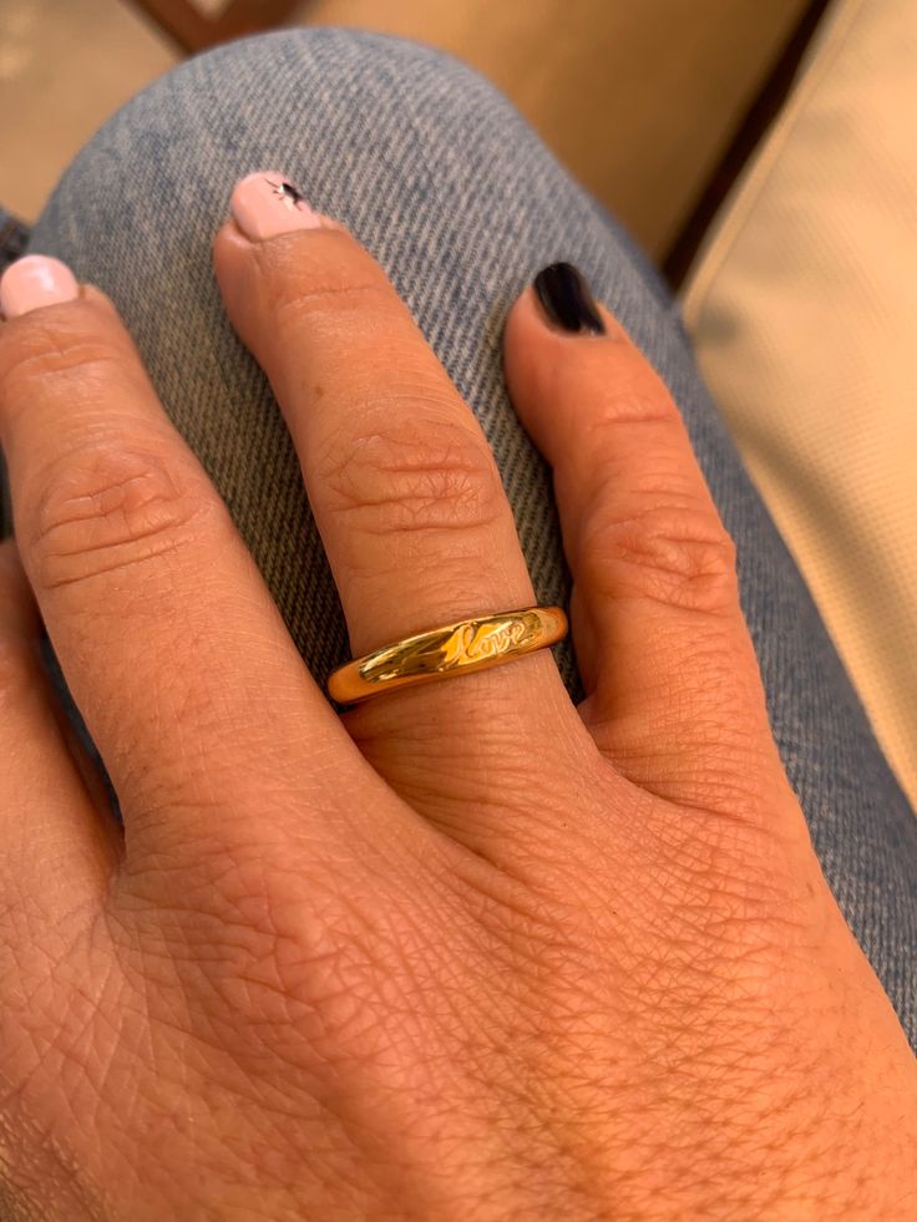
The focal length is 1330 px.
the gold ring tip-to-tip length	2.0 centimeters
